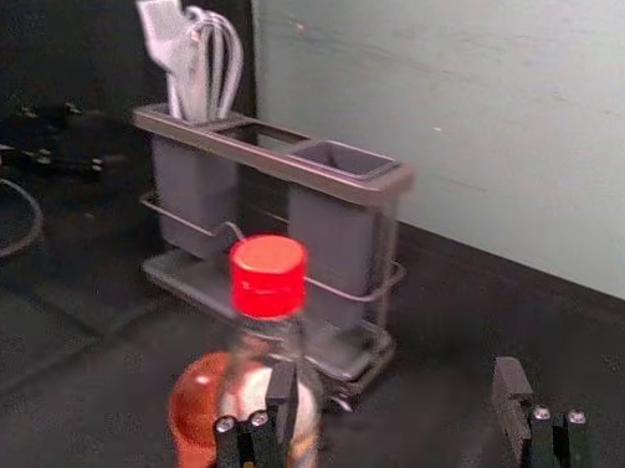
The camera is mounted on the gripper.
**Question:** Estimate the red cap at 267,263's real width, not how big it looks in the image. No need to be exact.
**Answer:** approx. 3 cm

**Question:** What's the distance to the red cap at 267,263 from the camera position? No need to be exact.
**Answer:** approx. 19 cm

